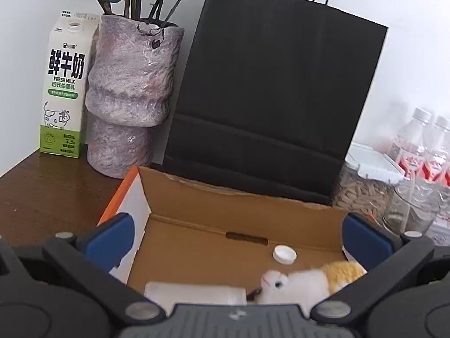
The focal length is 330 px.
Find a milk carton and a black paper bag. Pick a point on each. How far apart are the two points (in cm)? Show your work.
Milk carton: at (63, 117), depth ≈ 46.4 cm
Black paper bag: at (279, 71), depth ≈ 43.1 cm
Offset across the image ≈ 33.7 cm
Depth offset = 46.4 − 43.1 = 3.3 cm
Total distance = √(offset across the image² + depth offset²) = √(33.7² + 3.3²) = 33.9 cm
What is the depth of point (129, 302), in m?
0.06
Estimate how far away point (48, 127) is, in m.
0.46
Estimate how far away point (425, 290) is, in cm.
5.9
